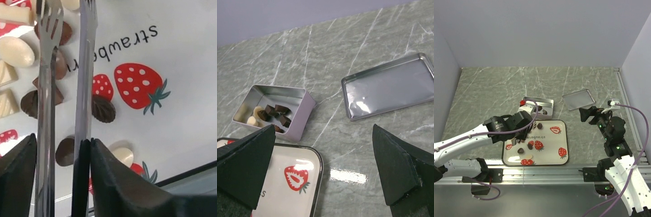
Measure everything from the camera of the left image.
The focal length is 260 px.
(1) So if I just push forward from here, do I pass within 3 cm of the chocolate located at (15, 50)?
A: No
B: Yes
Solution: A: No
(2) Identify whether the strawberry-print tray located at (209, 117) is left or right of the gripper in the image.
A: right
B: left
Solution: A: right
